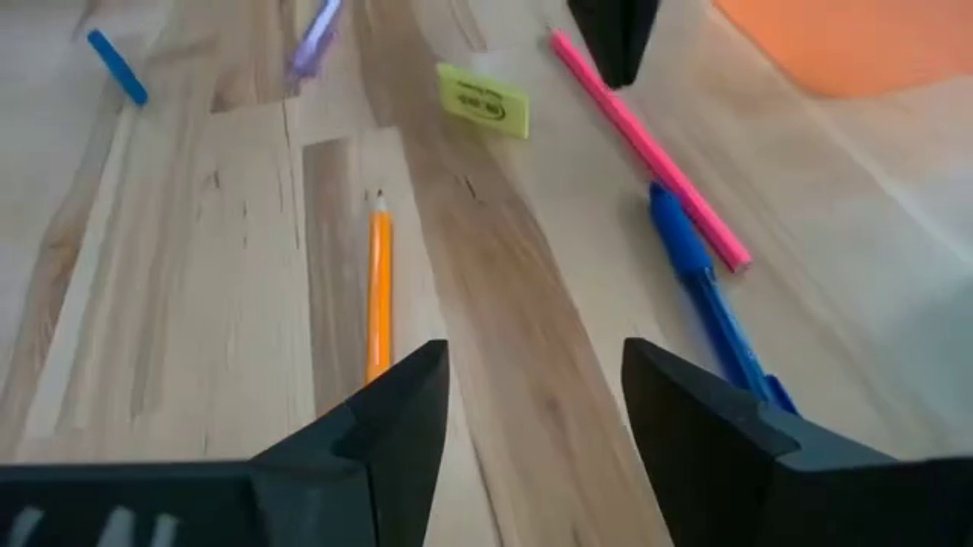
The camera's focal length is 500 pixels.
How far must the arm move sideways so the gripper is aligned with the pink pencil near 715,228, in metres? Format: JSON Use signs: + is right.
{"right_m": 0.069}
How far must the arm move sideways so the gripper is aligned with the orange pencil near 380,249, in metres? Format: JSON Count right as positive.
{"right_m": -0.052}
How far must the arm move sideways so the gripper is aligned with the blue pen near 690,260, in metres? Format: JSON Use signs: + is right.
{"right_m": 0.056}
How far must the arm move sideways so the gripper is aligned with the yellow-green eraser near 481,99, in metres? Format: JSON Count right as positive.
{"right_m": -0.017}
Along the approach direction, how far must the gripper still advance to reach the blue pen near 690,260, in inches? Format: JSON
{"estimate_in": 2.5}
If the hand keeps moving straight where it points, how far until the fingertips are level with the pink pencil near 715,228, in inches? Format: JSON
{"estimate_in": 3.1}
